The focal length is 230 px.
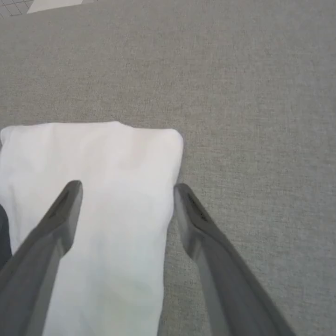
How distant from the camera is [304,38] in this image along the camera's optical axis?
0.819 ft

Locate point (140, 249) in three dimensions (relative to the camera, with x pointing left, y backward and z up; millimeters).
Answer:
(20, -166, -59)

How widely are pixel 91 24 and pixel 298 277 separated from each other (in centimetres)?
34.8

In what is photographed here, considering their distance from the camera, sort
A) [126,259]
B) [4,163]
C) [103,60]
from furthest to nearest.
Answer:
[103,60]
[4,163]
[126,259]

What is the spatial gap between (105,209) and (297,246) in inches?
5.36

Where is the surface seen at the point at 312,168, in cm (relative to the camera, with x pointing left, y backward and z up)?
(-10.5, -19.4, 0.0)

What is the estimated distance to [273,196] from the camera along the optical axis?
187 mm

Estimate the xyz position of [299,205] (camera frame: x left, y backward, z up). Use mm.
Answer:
(-92, -185, -27)

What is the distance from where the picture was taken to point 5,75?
0.270 metres

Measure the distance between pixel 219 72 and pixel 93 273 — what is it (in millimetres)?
213

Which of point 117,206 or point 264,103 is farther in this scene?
point 264,103

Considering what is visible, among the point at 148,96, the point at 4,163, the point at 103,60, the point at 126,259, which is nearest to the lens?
the point at 126,259

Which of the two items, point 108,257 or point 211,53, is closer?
point 108,257

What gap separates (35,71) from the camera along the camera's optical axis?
10.43 inches

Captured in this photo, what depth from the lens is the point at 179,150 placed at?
193 millimetres

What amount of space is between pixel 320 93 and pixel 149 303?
0.218 metres

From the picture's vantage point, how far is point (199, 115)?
8.55 inches

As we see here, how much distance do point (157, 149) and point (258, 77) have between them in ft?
0.392

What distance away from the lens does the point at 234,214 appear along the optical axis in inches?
7.24

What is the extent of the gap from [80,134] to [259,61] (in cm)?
18.3

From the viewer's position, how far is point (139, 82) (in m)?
0.239

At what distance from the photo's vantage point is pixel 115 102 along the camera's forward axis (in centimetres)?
23.1

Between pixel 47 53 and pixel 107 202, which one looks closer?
pixel 107 202
